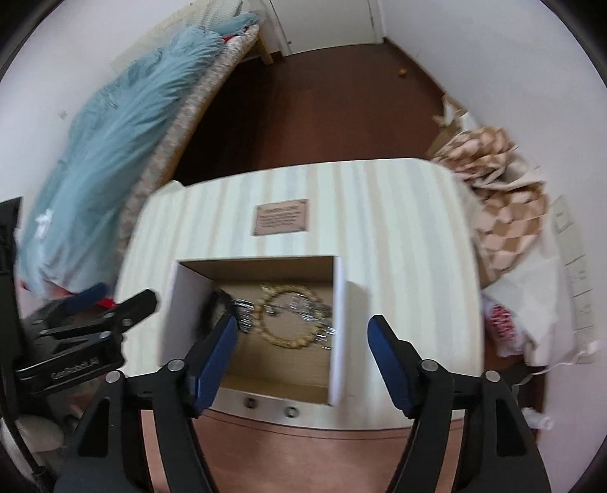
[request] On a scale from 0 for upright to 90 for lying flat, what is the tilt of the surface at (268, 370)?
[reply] 89°.
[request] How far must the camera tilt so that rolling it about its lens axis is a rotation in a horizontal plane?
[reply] 28°.
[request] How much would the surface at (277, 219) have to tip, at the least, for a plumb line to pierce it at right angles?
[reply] 0°.
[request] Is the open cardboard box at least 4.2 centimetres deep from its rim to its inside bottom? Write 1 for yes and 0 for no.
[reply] 1
